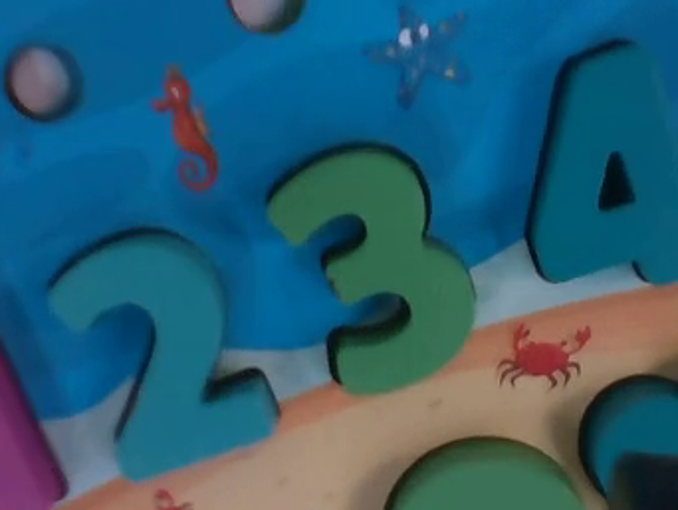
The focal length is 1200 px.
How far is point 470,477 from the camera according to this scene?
19.2 cm

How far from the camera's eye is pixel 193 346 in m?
0.186

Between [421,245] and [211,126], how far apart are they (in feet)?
0.120

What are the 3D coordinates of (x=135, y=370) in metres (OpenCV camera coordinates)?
(-0.032, 0.018, 0.194)

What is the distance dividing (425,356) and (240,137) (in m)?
0.044

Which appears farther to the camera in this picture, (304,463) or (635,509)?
(304,463)

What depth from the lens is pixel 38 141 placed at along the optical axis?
0.188m

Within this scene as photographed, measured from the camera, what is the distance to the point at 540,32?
179mm

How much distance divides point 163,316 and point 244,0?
0.049 meters

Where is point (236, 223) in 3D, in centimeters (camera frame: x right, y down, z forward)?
(-1.6, -0.5, 18.7)

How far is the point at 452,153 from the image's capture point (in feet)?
0.601

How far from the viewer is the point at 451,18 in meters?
0.179

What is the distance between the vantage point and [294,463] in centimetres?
19.7

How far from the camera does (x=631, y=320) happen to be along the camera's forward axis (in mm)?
190

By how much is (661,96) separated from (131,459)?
9.8 centimetres

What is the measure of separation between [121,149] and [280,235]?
0.027m

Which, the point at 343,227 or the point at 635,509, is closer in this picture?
the point at 635,509

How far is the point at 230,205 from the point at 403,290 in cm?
3.0

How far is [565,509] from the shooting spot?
0.633 feet

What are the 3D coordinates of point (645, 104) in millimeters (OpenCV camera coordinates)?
(44, -22, 174)

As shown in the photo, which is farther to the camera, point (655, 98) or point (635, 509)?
point (655, 98)
